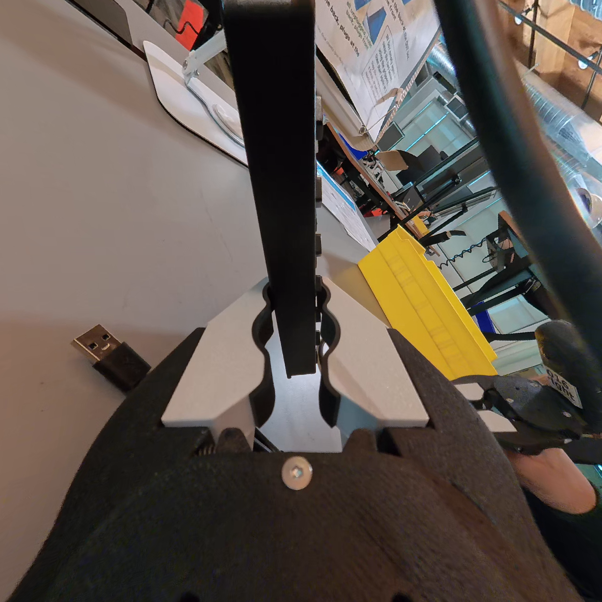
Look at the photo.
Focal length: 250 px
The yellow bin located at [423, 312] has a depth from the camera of 413 mm.
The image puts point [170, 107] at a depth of 279 mm.
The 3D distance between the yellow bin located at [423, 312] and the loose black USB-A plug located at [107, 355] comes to 416 mm.
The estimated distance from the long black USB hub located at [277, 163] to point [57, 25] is 314 mm.
